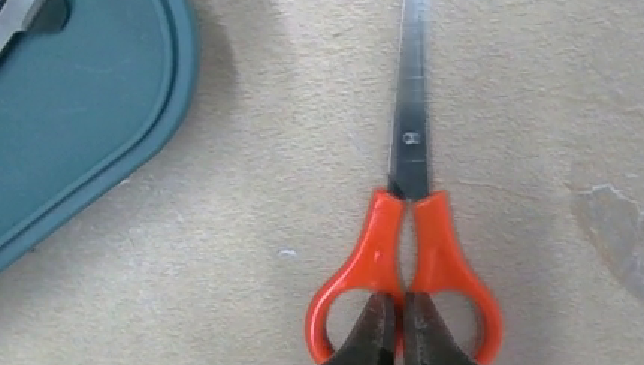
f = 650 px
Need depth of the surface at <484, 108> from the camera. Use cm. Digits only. 13.9
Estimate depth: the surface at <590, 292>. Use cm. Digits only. 14.8
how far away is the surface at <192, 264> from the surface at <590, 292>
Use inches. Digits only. 3.7
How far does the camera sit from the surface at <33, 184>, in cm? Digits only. 14.6
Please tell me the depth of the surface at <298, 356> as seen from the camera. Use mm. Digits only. 156
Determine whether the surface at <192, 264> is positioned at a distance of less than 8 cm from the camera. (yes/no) no
